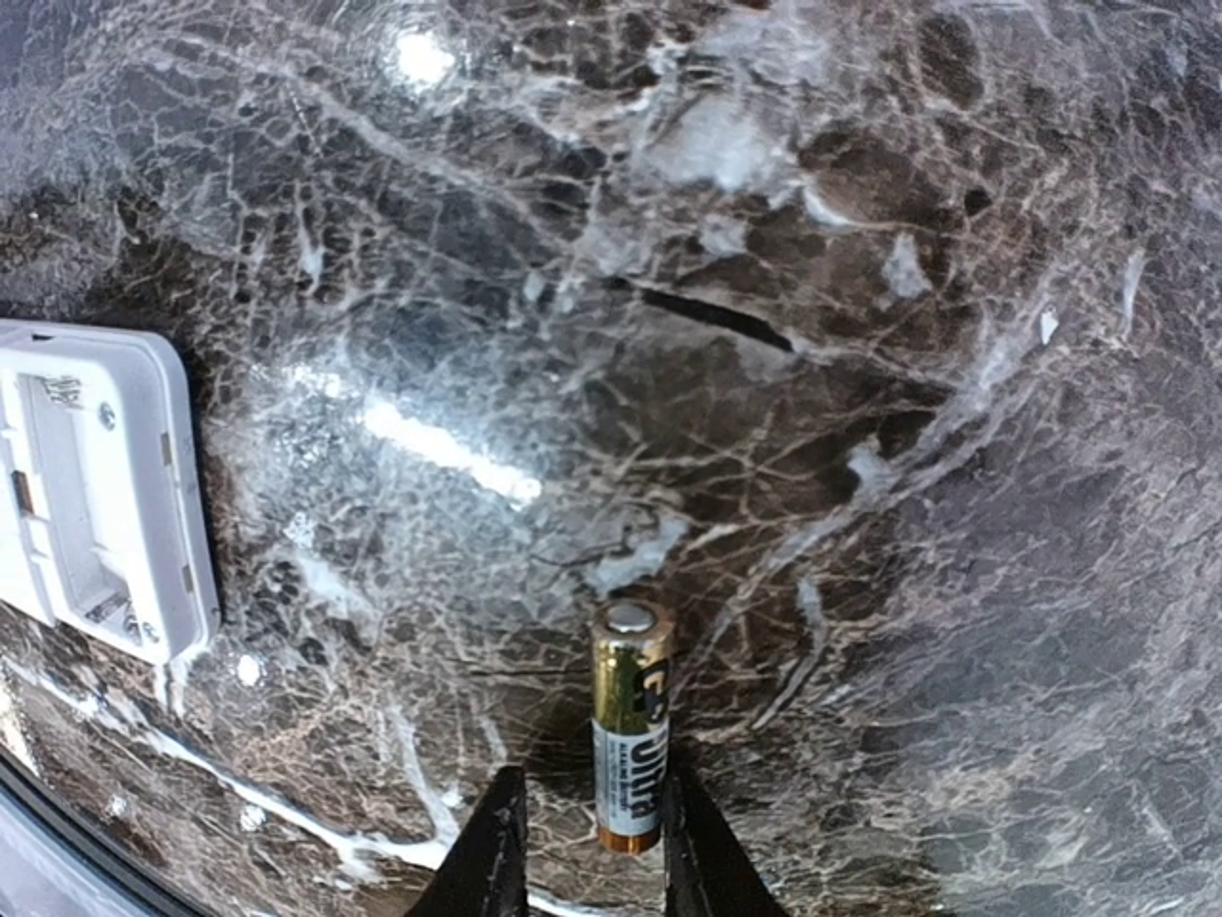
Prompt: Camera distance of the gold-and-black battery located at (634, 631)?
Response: Approx. 8.0 centimeters

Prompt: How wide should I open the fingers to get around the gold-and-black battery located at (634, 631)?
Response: Approx. 1.0 centimeters

